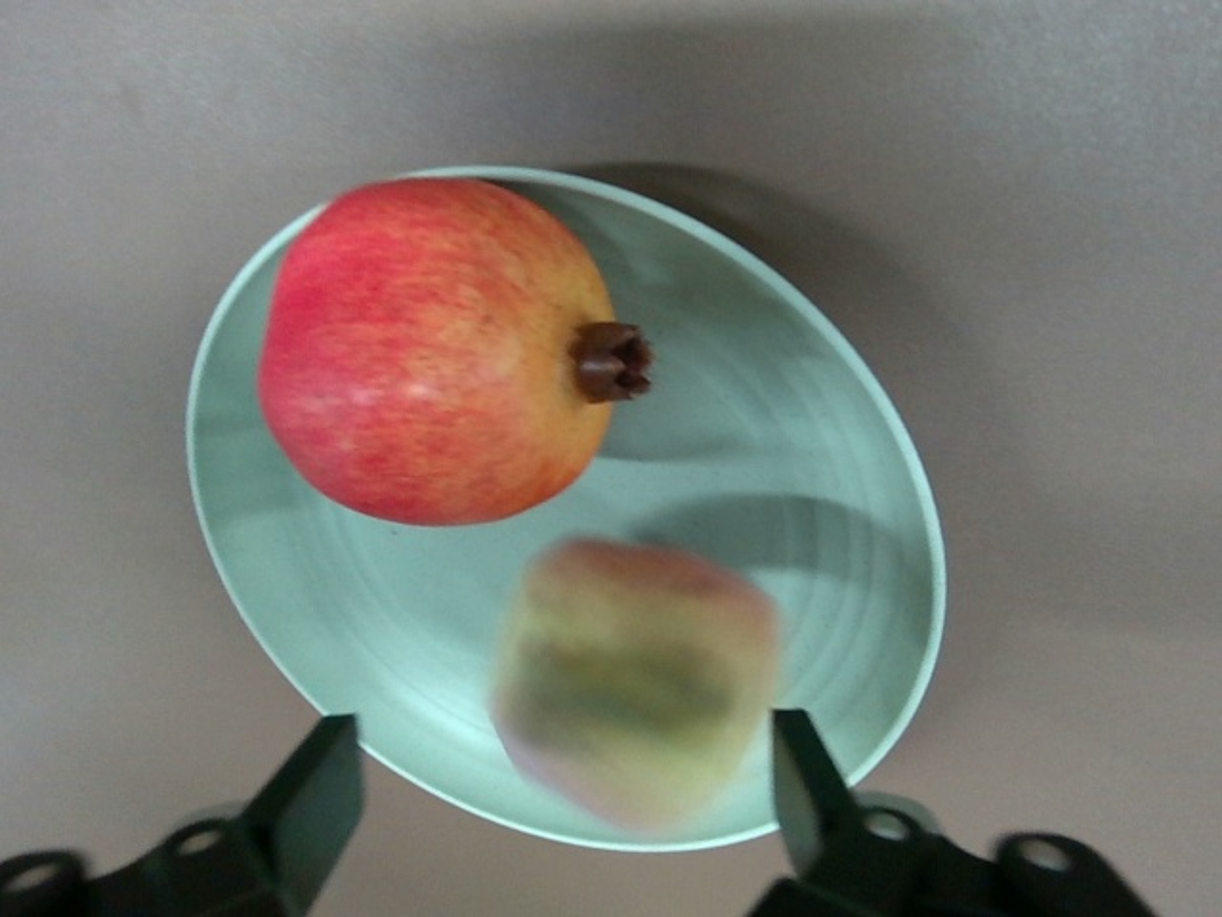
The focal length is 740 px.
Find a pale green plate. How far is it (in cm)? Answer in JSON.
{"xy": [766, 457], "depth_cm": 19.7}
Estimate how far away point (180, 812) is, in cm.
39.0
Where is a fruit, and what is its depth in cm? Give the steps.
Location: (447, 362)
Endpoints: (292, 241), (584, 467)
Apparent span = √((584 - 292)² + (467 - 241)²) = 369 px
Real span ≈ 7.9 cm
Distance from the camera = focal length × real span / apparent span = 740 × 7.9 / 369 = 15.8 cm
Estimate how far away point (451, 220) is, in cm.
14.6
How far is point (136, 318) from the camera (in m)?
0.248
